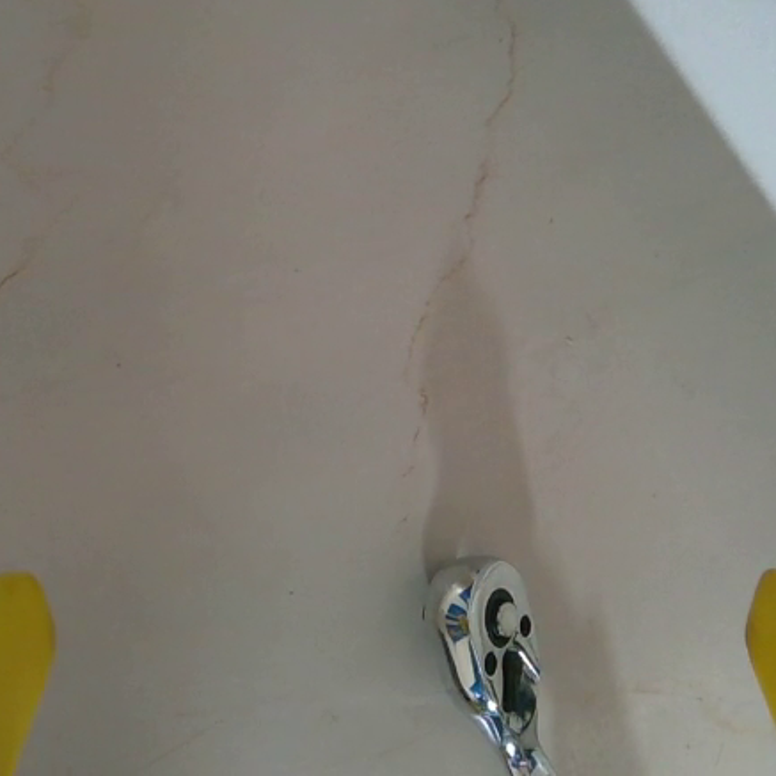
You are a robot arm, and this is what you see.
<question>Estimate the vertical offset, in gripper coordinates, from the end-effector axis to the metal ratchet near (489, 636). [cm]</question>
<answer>down 5.8 cm</answer>
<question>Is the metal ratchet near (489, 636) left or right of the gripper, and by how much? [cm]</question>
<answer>right 2.2 cm</answer>
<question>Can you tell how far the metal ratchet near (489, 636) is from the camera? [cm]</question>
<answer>about 16.2 cm</answer>
